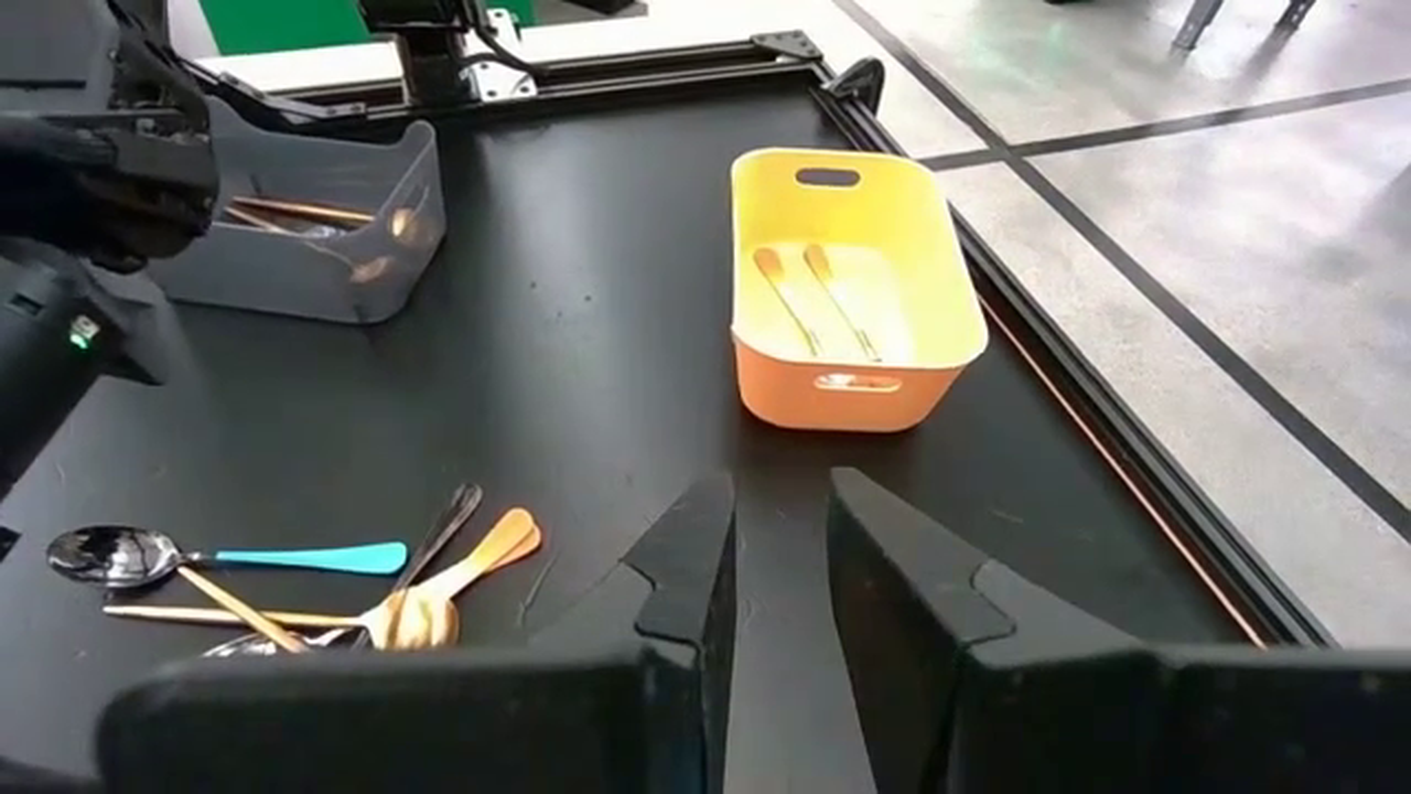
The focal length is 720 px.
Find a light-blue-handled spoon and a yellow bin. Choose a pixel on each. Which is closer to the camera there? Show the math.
Light-blue-handled spoon: pixel (120, 559), depth ≈ 37.7 cm
Yellow bin: pixel (860, 334), depth ≈ 51.3 cm
Comparison: 37.7 < 51.3
Closer: light-blue-handled spoon
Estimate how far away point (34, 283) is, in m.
0.195
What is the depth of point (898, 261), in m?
0.547
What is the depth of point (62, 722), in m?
0.337
